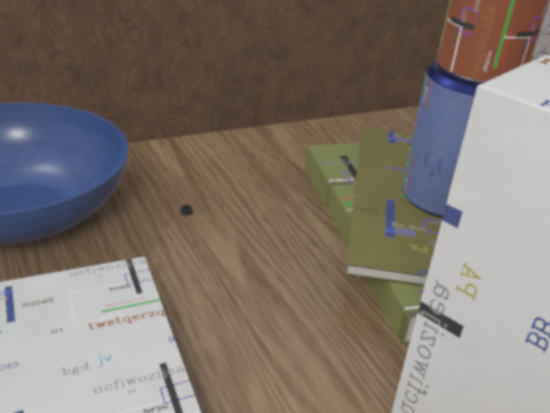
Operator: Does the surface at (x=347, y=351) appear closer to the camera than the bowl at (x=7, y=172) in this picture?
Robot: Yes
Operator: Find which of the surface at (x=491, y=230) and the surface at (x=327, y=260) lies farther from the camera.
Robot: The surface at (x=327, y=260)
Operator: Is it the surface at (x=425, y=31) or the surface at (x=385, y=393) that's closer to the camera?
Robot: The surface at (x=385, y=393)
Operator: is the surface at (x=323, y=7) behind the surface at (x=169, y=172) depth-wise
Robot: Yes
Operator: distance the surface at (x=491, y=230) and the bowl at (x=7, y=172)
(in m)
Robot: 0.456 meters
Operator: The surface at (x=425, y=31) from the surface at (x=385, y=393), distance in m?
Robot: 0.907 meters
